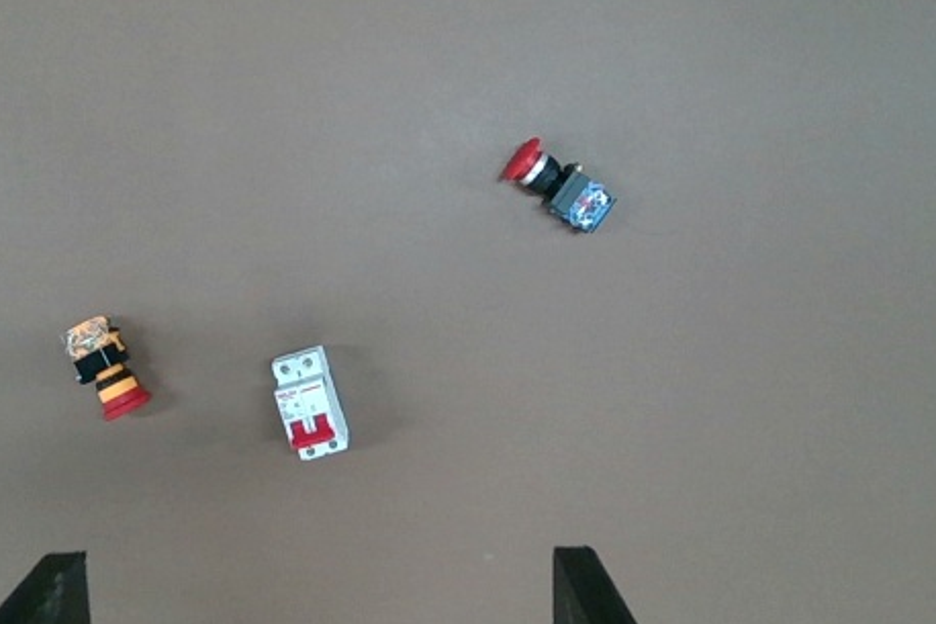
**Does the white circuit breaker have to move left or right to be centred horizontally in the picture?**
right

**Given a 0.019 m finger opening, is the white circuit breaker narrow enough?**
no

